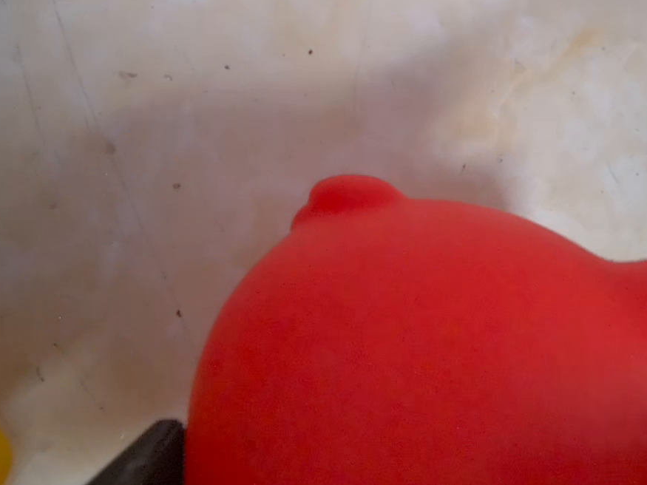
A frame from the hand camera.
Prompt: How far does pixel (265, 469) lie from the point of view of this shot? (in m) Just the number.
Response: 0.081

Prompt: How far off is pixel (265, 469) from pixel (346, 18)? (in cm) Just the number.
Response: 13.0

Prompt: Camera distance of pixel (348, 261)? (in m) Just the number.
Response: 0.088

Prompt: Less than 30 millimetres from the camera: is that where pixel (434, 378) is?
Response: no

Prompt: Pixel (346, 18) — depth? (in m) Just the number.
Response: 0.161

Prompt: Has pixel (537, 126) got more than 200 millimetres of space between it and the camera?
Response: no

